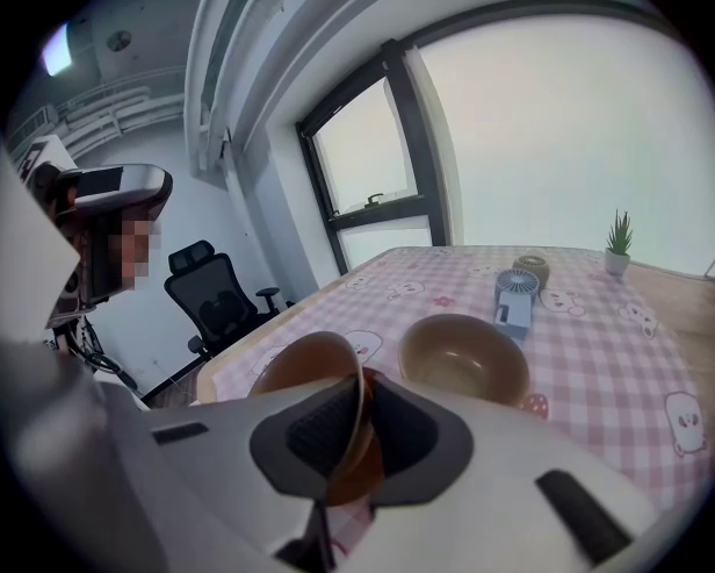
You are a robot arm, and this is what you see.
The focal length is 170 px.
Of the small blue handheld fan and pixel (484, 203), which sits deeper in the scene?

Probably pixel (484, 203).

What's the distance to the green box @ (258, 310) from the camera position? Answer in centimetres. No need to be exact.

I can't find the green box in this picture.

Let me know the depth of the glossy brown bowl @ (303, 364). Answer in centimetres. No need to be exact.

It's about 13 centimeters away.

